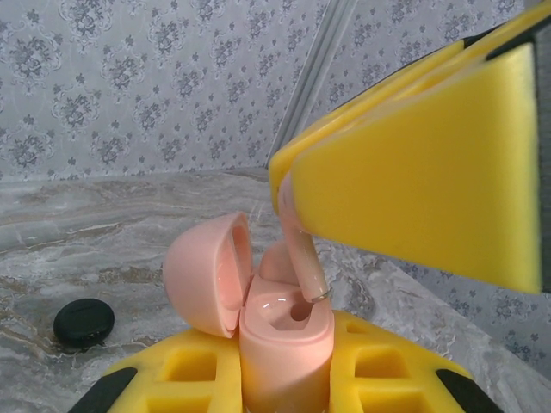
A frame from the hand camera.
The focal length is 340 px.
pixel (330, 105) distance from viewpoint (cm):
79.2
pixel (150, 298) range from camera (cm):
37.8
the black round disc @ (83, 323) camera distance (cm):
30.2
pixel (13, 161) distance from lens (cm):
46.2
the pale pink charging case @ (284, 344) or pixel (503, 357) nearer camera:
pale pink charging case @ (284, 344)
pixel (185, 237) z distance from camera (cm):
7.4
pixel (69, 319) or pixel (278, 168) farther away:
pixel (69, 319)
